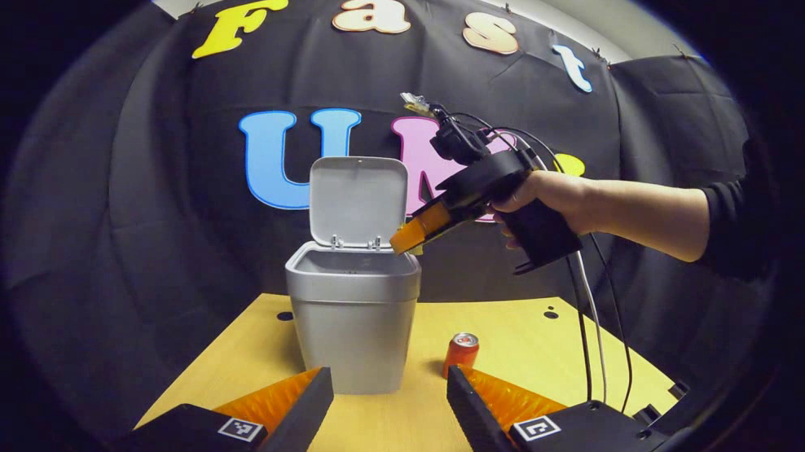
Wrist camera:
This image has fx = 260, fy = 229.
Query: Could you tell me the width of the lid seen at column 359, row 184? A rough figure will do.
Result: About 188 mm.
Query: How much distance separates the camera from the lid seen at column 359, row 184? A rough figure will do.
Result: The lid seen at column 359, row 184 sits about 479 mm away.
